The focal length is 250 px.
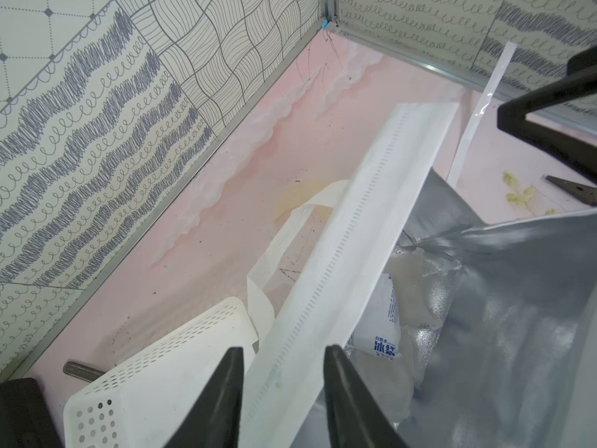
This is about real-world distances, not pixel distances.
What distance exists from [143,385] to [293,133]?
496 millimetres

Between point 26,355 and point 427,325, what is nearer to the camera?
point 427,325

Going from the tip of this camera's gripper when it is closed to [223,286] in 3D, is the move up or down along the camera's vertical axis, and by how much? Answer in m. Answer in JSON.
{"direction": "down", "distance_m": 0.054}

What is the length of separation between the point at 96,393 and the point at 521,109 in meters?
0.572

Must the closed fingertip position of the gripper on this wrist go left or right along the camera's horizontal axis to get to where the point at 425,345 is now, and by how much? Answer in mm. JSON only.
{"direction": "right", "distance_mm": 172}

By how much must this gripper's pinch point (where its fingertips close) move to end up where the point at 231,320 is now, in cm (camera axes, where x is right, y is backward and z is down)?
(-10.6, -31.7, 10.0)

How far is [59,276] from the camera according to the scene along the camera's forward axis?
44.2cm

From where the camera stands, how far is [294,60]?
56.5 centimetres

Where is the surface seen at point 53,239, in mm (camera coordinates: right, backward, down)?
(-414, -399, 25)

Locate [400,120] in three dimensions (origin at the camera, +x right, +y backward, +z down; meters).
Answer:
(0.063, -0.160, -0.061)

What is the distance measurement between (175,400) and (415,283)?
0.402 metres

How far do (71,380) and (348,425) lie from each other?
0.598 m

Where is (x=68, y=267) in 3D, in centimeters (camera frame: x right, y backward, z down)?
(-43.3, -44.8, 7.7)

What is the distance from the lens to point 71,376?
0.435 meters

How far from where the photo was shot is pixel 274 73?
1.892 ft

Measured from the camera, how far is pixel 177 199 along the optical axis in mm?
506

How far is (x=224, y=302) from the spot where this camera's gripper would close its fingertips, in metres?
0.271

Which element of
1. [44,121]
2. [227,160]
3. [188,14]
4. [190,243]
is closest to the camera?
[44,121]

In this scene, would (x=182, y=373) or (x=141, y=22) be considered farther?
(x=182, y=373)

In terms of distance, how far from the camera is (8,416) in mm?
372

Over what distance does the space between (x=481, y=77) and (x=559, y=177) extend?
0.802 ft

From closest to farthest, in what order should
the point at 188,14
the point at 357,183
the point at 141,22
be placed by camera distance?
the point at 357,183 → the point at 141,22 → the point at 188,14

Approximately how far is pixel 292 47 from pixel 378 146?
55.1 cm

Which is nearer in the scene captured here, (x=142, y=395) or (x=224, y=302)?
(x=224, y=302)

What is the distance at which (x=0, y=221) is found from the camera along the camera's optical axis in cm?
32.9

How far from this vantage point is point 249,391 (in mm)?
115

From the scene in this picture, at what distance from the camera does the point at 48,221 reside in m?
0.377
